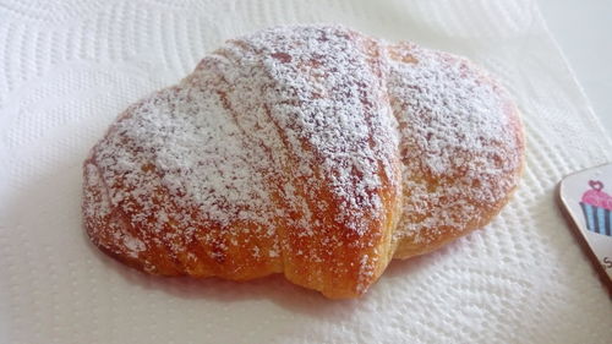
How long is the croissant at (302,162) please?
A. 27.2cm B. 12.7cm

B.

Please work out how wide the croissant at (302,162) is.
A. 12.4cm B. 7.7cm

B.

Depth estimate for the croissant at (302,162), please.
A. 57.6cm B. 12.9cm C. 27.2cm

C.

